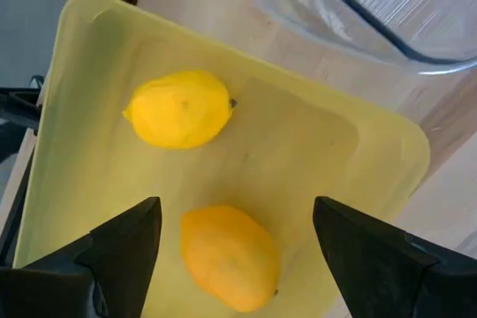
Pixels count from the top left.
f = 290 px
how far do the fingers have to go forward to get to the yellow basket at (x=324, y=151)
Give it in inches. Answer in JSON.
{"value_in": 3.4}
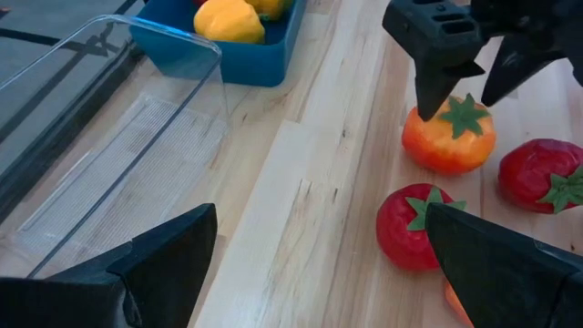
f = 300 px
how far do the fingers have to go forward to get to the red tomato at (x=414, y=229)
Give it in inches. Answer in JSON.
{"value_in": 3.5}
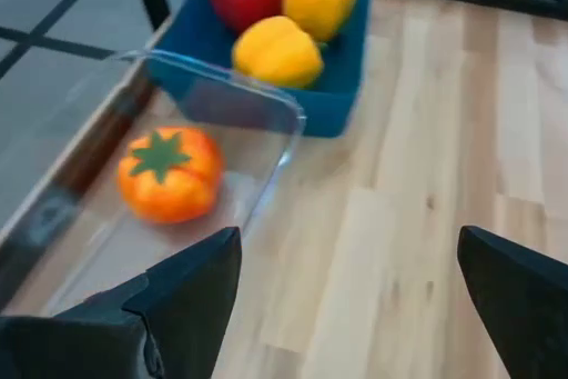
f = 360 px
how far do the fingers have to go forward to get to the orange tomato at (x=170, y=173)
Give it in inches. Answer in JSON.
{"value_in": 5.8}
